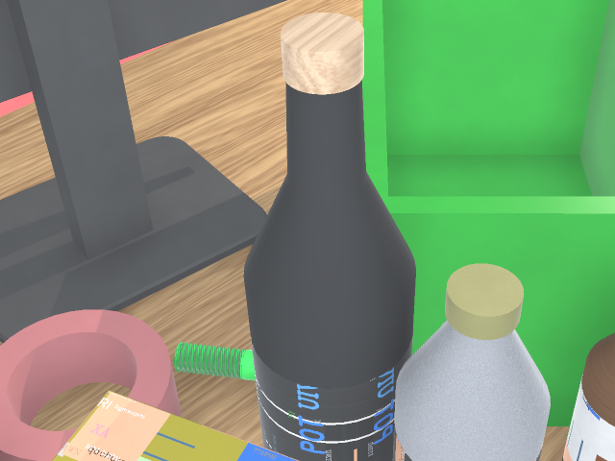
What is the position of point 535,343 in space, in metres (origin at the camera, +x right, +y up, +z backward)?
(0.129, -0.064, -0.502)

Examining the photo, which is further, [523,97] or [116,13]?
[523,97]

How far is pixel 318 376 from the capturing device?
1.257 feet

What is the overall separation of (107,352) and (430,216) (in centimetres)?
24.2

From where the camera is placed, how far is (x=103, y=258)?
67.1 cm

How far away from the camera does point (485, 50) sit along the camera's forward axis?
2.303 feet

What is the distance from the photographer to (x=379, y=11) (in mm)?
616

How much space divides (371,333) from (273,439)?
9.7 cm

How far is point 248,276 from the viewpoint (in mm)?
385

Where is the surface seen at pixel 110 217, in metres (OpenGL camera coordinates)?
(-0.145, 0.010, -0.663)

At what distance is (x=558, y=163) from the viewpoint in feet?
2.468

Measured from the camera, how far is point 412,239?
45.7 centimetres

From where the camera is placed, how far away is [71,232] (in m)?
0.678

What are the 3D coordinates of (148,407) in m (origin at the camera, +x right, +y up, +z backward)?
(-0.065, -0.072, -0.364)

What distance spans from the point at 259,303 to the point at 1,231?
39.2 centimetres

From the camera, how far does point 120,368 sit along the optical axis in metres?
0.576

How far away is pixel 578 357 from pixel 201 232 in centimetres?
30.8

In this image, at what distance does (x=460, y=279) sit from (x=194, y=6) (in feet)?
1.221

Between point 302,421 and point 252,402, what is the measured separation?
0.172 m
